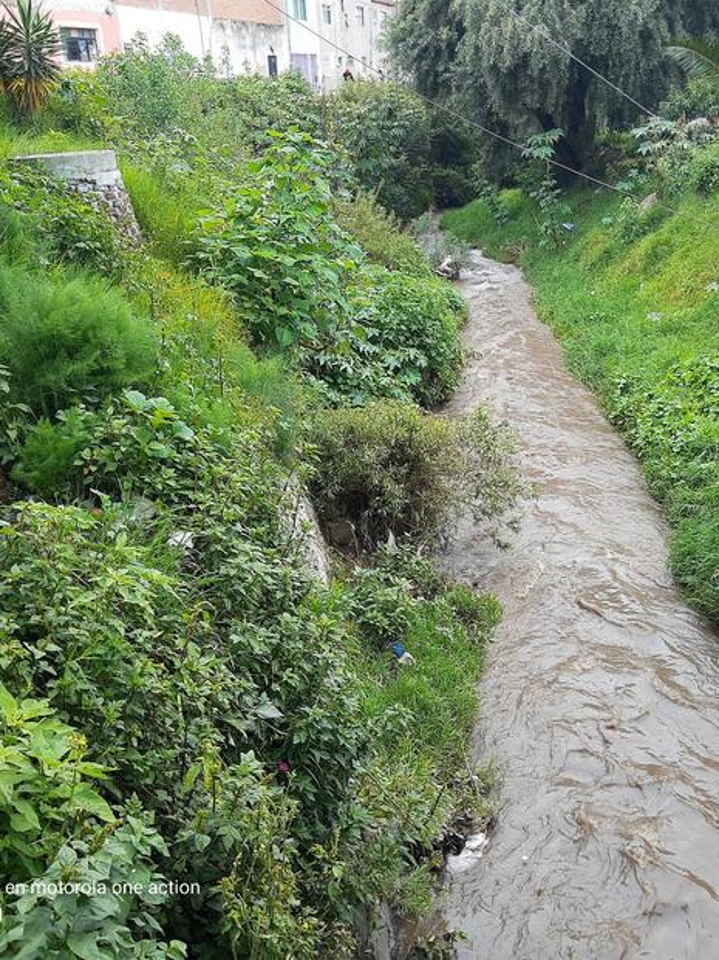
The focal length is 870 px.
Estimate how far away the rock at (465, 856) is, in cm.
477.3
